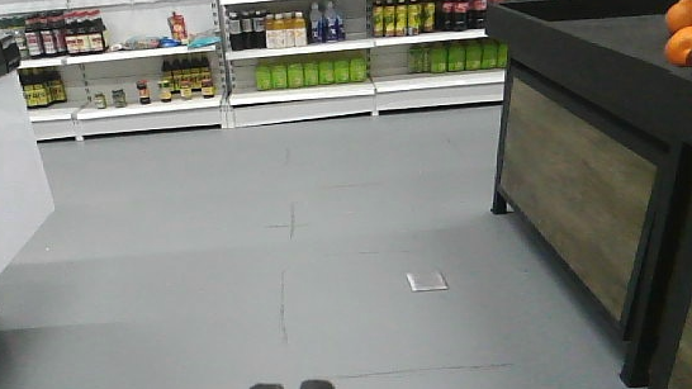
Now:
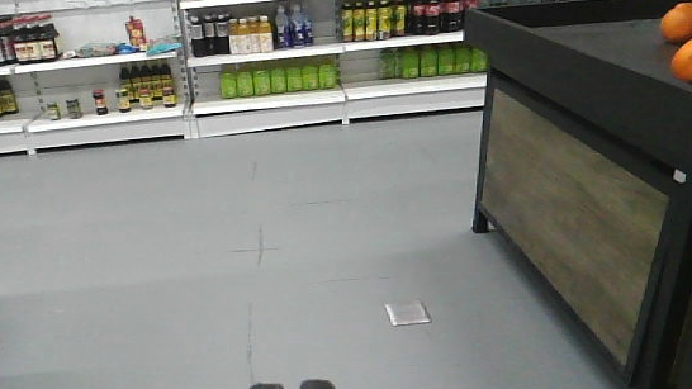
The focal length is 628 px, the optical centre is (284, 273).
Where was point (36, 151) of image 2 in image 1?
[83, 137]
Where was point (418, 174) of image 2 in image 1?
[443, 161]
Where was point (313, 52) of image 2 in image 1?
[345, 47]
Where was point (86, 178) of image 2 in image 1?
[130, 162]
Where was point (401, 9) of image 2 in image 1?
[430, 6]
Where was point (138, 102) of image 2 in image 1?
[179, 92]
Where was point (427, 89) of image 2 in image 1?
[454, 83]
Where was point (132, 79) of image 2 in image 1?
[173, 71]
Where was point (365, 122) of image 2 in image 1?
[394, 114]
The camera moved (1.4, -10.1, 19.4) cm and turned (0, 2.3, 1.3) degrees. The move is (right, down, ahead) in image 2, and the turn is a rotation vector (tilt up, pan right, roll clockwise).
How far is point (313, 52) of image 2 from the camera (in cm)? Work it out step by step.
Match in image 1: (345, 47)
Lens distortion: small
Corrected for the turn = (345, 47) rotated by (0, -2.3, -1.3) degrees = (315, 47)
Parallax in y = 47 − 52 = -5 px, too small to triangulate
Depth by eye ≈ 364.4 cm
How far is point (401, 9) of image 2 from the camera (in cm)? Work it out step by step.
Match in image 1: (430, 6)
Lens distortion: small
Corrected for the turn = (430, 6) rotated by (0, -2.3, -1.3) degrees = (398, 5)
Parallax in y = 5 − 9 = -4 px, too small to triangulate
Depth by eye ≈ 364.3 cm
